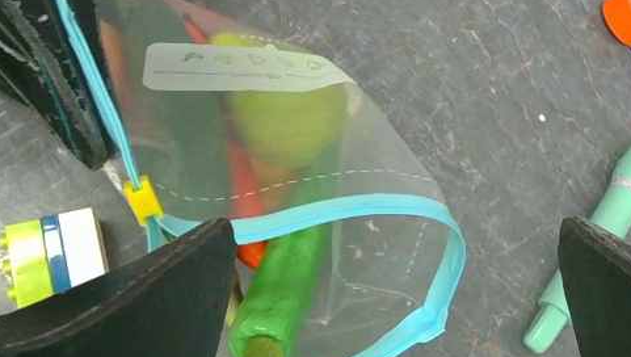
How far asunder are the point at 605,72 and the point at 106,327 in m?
0.574

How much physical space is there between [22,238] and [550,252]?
392 mm

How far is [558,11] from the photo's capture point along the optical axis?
55.2cm

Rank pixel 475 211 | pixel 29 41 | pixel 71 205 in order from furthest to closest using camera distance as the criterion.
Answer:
pixel 475 211
pixel 71 205
pixel 29 41

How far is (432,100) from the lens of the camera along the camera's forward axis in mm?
492

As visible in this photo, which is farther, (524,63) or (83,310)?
(524,63)

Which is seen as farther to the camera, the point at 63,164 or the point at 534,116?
the point at 534,116

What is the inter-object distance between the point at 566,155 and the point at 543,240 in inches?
3.50

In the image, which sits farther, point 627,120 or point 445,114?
point 627,120

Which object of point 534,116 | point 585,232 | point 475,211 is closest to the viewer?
point 585,232

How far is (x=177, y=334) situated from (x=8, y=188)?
34.0 cm

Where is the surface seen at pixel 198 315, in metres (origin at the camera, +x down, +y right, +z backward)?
(0.029, -0.024, -0.128)

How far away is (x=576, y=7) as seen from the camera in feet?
1.833

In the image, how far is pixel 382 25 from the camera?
0.503 meters

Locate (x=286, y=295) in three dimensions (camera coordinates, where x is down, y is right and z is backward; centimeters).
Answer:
(5.7, -1.3, -28.1)

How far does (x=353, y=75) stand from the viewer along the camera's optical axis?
18.98 inches

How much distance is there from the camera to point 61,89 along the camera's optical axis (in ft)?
0.626

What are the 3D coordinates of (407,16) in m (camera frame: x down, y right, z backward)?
(-0.149, 0.085, -0.512)

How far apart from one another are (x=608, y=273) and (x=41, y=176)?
390mm

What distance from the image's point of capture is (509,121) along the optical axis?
0.502 meters

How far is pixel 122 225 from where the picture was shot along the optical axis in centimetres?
41.4

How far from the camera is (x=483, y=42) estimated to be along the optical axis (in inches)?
20.53

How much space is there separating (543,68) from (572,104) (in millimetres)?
45
